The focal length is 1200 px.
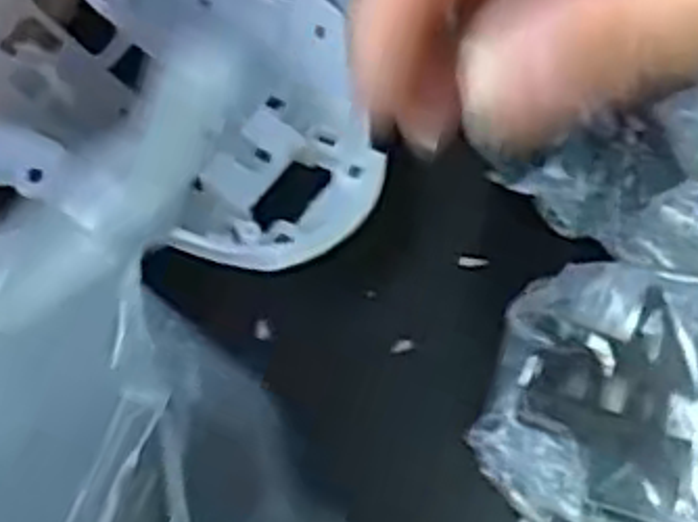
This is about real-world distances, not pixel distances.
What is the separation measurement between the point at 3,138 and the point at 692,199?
0.523 ft

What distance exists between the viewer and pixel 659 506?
255mm

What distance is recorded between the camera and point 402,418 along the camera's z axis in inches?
11.19

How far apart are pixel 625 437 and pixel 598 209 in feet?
0.177

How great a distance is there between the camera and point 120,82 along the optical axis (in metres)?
0.310

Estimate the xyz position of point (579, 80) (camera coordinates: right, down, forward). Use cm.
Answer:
(3.8, -3.0, 19.5)

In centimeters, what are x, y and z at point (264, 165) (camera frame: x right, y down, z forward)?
(-2.0, -2.2, 28.2)

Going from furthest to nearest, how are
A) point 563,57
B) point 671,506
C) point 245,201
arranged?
point 245,201, point 671,506, point 563,57

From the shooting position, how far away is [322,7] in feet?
0.924

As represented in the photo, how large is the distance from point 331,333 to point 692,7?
13.0 centimetres

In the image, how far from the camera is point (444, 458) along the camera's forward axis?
0.280 m

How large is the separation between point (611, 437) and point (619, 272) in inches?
1.43

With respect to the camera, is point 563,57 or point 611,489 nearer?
point 563,57

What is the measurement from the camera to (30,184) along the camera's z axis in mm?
269

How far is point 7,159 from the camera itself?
267 mm

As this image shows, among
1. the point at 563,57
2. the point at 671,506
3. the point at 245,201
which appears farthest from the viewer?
the point at 245,201

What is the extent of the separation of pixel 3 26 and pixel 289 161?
0.267ft

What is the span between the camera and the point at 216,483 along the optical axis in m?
0.195

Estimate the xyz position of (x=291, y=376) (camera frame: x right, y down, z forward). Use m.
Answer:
(-0.014, 0.028, 0.287)

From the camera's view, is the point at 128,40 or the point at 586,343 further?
the point at 128,40

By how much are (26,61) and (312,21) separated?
2.89 inches

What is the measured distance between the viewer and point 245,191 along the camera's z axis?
28.1cm
